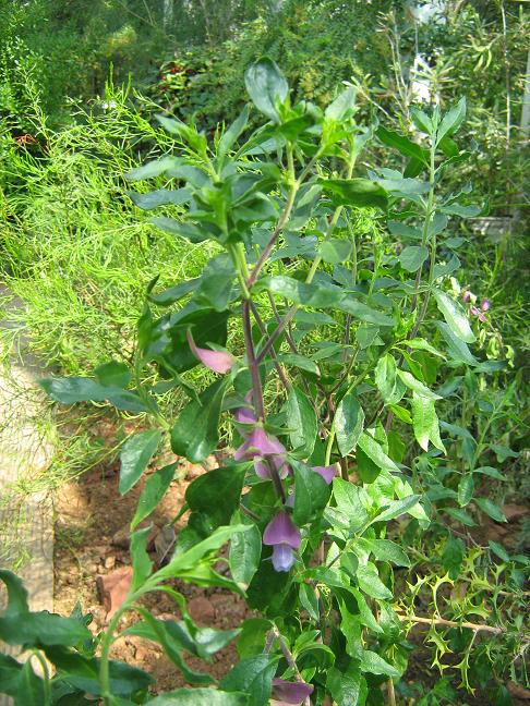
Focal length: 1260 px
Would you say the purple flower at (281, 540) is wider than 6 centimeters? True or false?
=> false
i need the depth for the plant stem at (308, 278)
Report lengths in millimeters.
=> 909 millimeters from the camera.
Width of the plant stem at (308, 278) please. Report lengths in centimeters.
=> My estimate is 0.3 centimeters.
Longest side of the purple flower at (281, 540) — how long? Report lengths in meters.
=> Roughly 0.041 meters.
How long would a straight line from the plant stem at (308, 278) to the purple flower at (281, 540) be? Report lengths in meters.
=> Roughly 0.189 meters.
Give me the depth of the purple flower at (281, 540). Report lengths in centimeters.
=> 88.5 centimeters, roughly.
